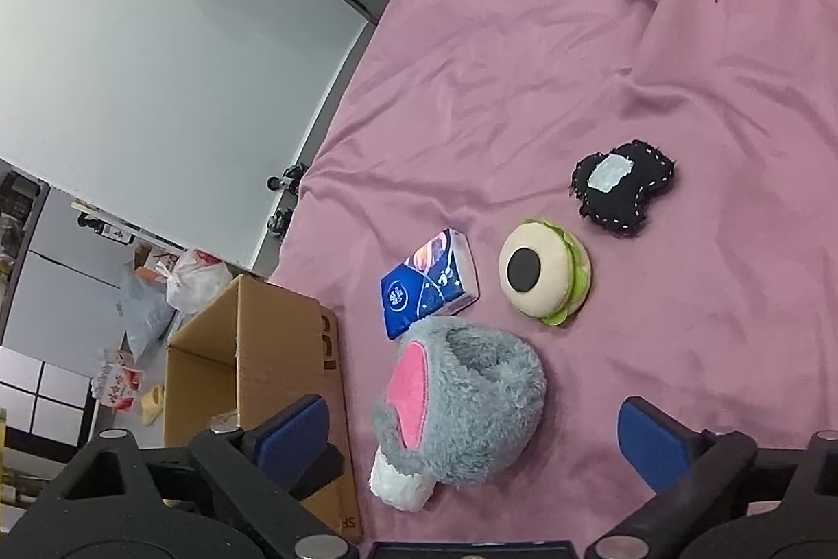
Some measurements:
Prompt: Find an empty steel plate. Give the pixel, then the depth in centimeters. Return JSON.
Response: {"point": null, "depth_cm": null}

